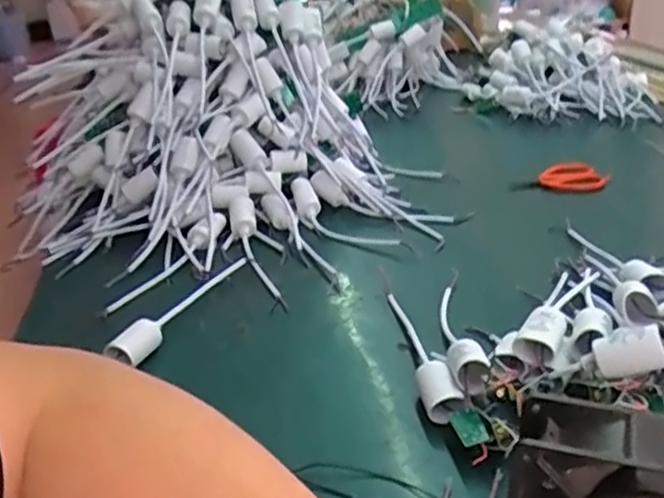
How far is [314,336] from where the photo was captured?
610 millimetres

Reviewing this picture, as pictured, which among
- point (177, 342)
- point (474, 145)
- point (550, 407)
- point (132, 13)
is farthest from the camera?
point (474, 145)

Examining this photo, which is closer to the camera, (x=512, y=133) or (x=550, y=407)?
(x=550, y=407)

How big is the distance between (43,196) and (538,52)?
0.855 m

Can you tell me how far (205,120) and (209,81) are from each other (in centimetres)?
4.5

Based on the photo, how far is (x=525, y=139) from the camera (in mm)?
1133

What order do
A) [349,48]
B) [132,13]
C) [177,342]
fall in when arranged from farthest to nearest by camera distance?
1. [349,48]
2. [132,13]
3. [177,342]

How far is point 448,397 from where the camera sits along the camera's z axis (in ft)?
1.612

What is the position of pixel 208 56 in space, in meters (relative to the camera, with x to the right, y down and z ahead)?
(-0.138, -0.216, 0.789)

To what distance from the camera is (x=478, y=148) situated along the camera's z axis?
3.718 feet

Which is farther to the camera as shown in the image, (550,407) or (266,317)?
(266,317)

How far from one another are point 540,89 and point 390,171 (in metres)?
0.413

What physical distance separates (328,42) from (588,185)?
57.7cm

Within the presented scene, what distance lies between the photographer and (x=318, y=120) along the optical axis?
0.840 m

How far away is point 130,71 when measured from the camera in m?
0.822

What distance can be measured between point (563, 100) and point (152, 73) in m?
0.712

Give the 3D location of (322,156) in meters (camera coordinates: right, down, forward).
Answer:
(-0.012, -0.115, 0.870)

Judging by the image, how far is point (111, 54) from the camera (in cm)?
88.4

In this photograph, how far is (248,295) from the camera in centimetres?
67.0

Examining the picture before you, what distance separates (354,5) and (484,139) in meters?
0.375

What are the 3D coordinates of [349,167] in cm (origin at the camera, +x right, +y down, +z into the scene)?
(2.3, -10.3, 88.5)

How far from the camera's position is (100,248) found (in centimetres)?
80.5

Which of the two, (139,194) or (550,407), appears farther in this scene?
(139,194)
